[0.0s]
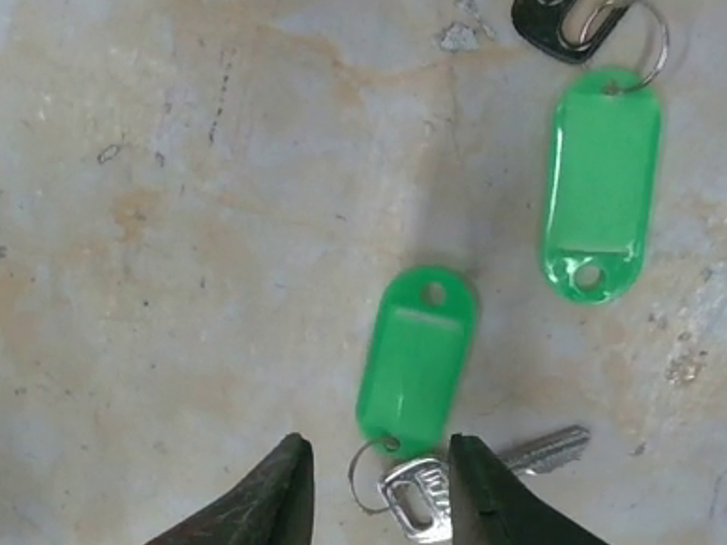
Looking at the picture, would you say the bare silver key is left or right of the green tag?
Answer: left
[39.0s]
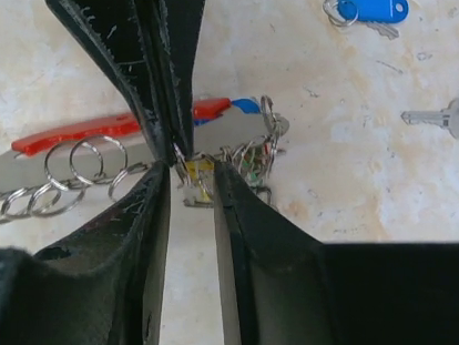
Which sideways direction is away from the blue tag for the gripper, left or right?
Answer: left
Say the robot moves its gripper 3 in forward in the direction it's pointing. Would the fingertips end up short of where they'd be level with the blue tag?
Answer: yes
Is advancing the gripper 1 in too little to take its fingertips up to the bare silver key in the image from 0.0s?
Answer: no
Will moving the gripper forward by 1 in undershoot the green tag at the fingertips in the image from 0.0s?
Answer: yes
